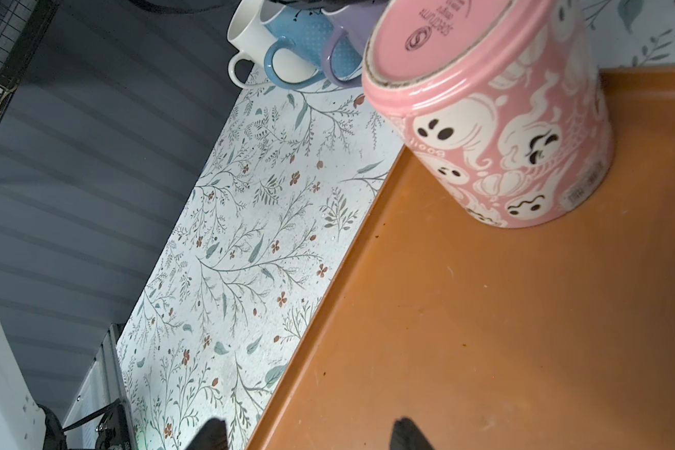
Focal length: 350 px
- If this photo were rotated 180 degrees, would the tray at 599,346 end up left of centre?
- yes
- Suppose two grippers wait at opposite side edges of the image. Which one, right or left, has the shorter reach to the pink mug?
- right
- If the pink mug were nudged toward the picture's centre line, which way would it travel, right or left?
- left
